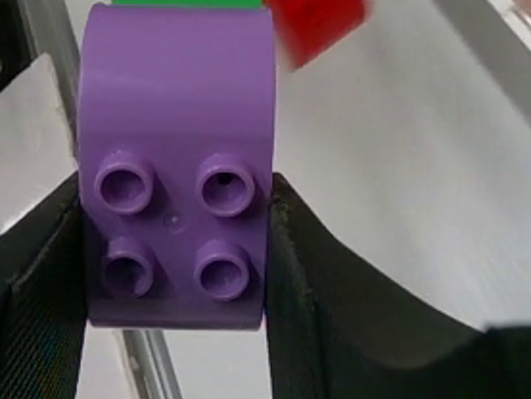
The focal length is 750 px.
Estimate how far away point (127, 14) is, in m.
0.13
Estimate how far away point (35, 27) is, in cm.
67.6
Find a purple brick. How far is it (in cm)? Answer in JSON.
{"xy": [177, 164], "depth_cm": 12.1}
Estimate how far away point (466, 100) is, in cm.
40.3
